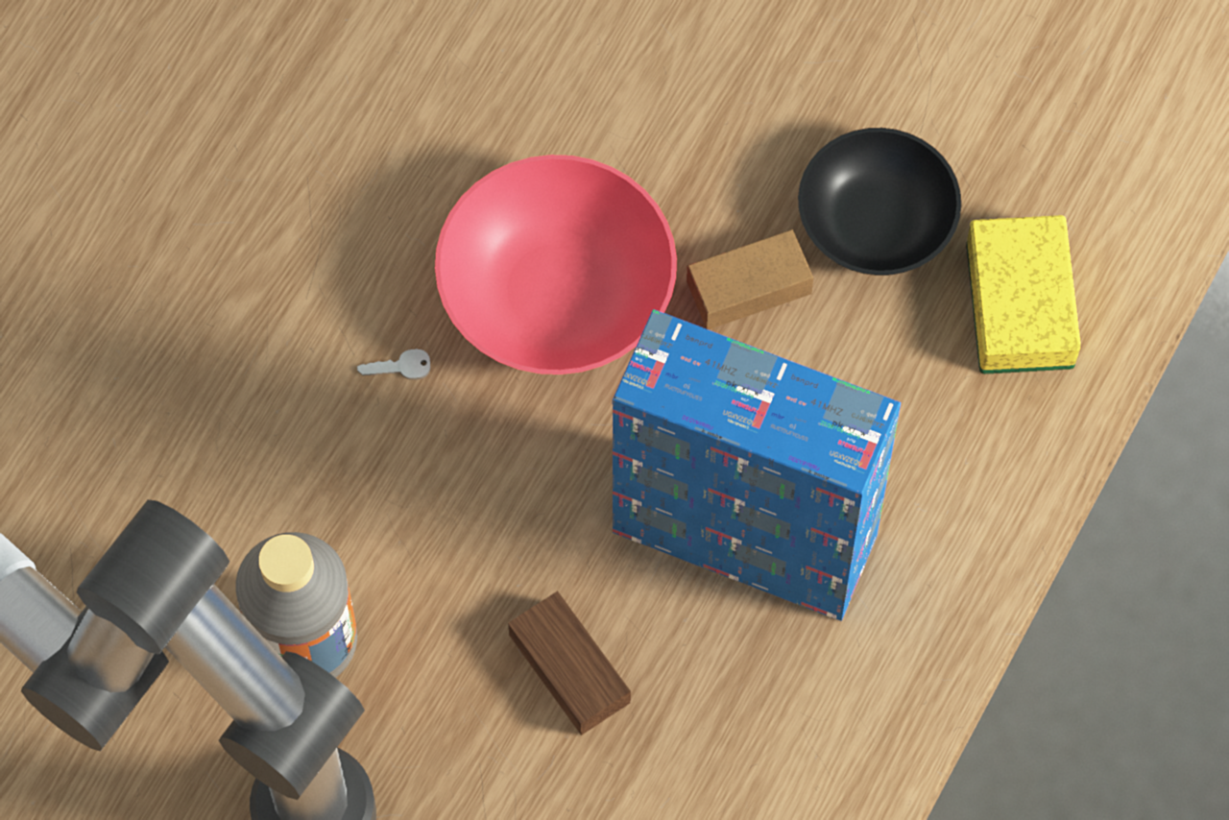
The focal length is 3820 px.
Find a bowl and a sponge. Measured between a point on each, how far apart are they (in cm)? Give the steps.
Bowl: pixel (879, 201), depth ≈ 239.8 cm
Sponge: pixel (1023, 295), depth ≈ 234.1 cm
Offset across the image ≈ 10.3 cm
Depth offset = 239.8 - 234.1 = 5.7 cm
Total distance = sqrt(offset across the image^2 + depth offset^2) = sqrt(10.3^2 + 5.7^2) = 11.8 cm
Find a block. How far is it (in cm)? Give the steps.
Location: (569, 663)
Opposite edges: (530, 608), (608, 717)
Apparent size = sqrt((608 - 530)^2 + (717 - 608)^2) = 134 px
Physical size ≈ 8.0 cm
Depth = focal length * physical size / apparent size = 3820 * 8.0 / 134 = 228.1 cm
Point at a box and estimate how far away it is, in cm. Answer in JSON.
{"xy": [749, 464], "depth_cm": 212.6}
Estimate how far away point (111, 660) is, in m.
2.022
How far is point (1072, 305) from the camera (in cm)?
233.9
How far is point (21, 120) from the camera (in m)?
2.424
